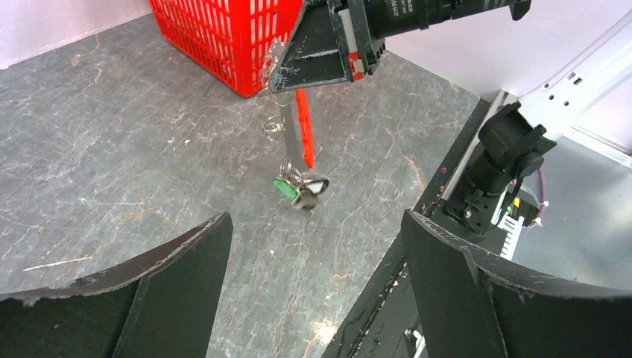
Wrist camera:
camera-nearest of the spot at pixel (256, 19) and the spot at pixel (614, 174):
the spot at pixel (256, 19)
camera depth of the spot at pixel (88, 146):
484 millimeters
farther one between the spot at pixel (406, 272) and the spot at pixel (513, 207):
the spot at pixel (513, 207)
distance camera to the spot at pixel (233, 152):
516 millimeters
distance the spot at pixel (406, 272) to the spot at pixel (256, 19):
418 millimeters
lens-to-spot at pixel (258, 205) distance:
465 millimeters
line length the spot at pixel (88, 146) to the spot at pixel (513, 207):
680 millimeters
